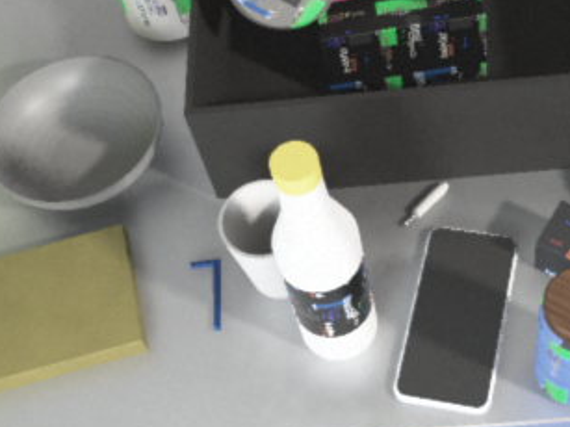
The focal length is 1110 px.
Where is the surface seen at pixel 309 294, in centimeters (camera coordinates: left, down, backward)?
(-1.7, 5.6, -76.4)

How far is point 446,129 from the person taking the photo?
864 mm

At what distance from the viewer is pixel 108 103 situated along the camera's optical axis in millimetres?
1013

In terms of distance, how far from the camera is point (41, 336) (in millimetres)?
887

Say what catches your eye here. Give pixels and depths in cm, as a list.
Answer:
- phone (457, 320): 84.7 cm
- box (41, 312): 89.8 cm
- bottle (320, 257): 73.0 cm

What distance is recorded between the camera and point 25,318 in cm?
89.8

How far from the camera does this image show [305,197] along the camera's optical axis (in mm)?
687

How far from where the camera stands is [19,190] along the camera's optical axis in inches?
37.84

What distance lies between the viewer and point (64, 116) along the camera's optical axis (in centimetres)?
101.7

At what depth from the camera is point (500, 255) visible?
87.0 cm
